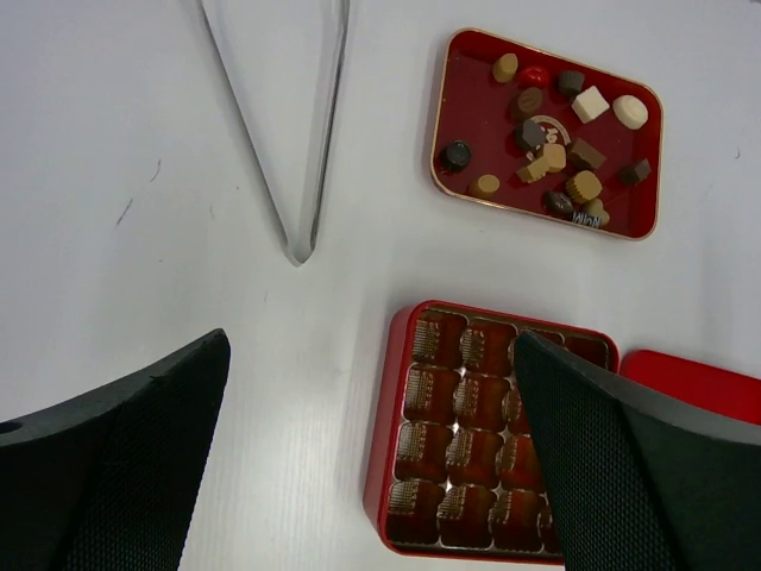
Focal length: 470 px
The shallow red tray near x=473, y=115 is located 36 centimeters from the end effector's fingertips.
The gap from the gripper tips to the dark round near x=456, y=157 is around 31 centimeters.
